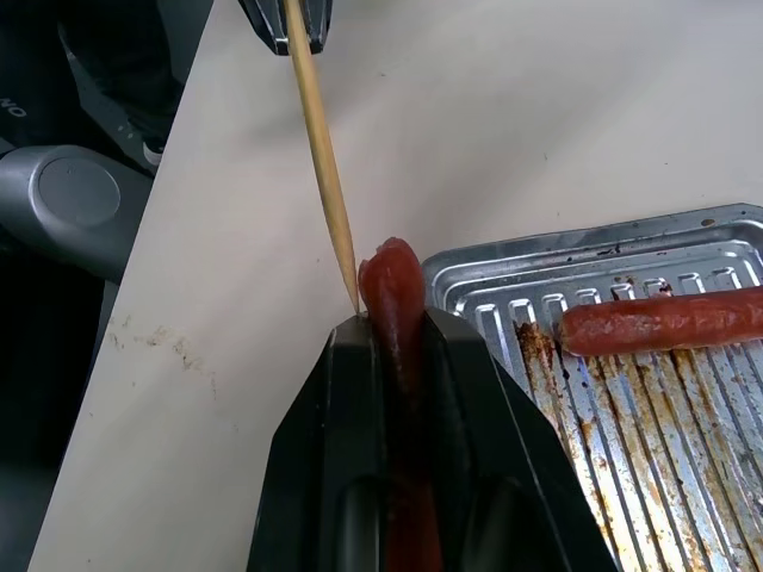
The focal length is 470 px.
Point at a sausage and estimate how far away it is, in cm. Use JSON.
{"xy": [713, 318], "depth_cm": 15.0}
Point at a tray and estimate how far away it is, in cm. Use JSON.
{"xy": [658, 428], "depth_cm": 15.3}
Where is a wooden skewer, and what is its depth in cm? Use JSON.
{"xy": [324, 161], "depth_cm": 10.8}
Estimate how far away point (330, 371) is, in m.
0.071
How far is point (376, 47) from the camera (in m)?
0.230
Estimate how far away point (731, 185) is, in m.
0.191
